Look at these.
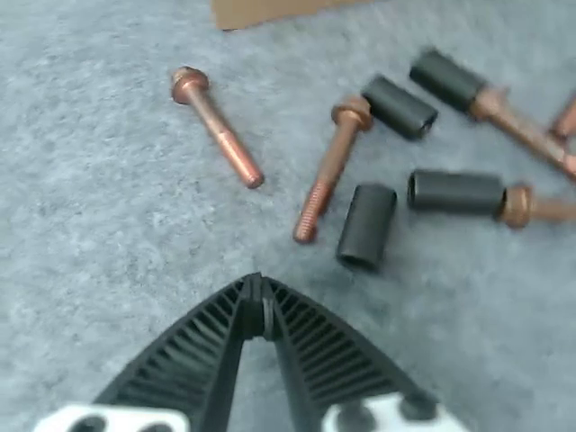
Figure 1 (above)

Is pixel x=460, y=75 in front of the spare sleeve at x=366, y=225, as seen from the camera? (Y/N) N
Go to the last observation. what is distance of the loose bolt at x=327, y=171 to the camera roughly 18.1 cm
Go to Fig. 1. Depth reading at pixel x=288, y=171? roughly 19.3 cm
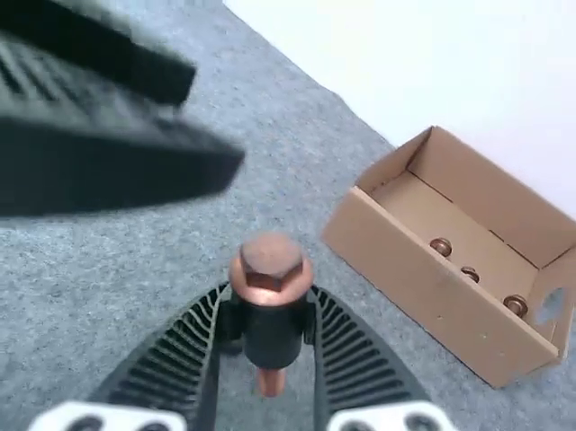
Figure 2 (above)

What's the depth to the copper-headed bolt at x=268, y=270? roughly 10.7 cm
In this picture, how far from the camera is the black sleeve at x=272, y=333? roughly 11.8 cm
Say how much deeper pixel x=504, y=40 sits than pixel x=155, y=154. roughly 30.9 cm
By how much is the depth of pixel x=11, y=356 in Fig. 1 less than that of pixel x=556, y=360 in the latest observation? 11.3 cm
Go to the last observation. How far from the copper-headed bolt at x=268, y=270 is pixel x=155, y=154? roughly 4.2 cm
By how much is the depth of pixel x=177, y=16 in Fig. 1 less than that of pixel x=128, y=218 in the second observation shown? 6.2 cm
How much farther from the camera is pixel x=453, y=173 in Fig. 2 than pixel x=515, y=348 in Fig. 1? 31.0 cm
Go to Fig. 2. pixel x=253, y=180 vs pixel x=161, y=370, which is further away pixel x=253, y=180
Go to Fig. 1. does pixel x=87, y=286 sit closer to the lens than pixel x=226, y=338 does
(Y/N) N
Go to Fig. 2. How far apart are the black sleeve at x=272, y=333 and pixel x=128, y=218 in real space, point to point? roughly 23.0 cm
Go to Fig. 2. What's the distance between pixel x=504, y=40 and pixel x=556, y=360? roughly 31.1 cm
